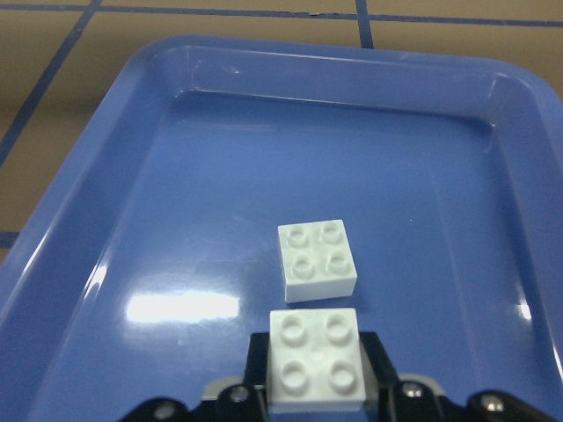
Q1. the surface at (321,343) vs the surface at (525,391), which is further away
Tell me briefly.
A1. I'd go with the surface at (525,391).

Q2. the surface at (449,152) vs the surface at (319,24), which is further away
Tell me briefly.
A2. I'd go with the surface at (319,24).

Q3. the surface at (251,194) vs the surface at (434,360), which is further away
Tell me briefly.
A3. I'd go with the surface at (251,194).

Q4. How far from the camera would you say the surface at (511,166) is in inches? Tell me briefly.
A4. The surface at (511,166) sits about 9.5 inches away.

Q5. Estimate how far the surface at (511,166) lies from the surface at (434,360) in the physical scene. Report lengths in inches. Tell me briefly.
A5. Roughly 5.2 inches in a straight line.

Q6. Could you work out the distance between the surface at (321,343) and the surface at (251,194) in inches? Tell me briefly.
A6. I get 4.3 inches.

Q7. What is the Euclidean distance between the surface at (319,24) and the surface at (525,391) in inches? Tell me briefly.
A7. Roughly 11.9 inches.

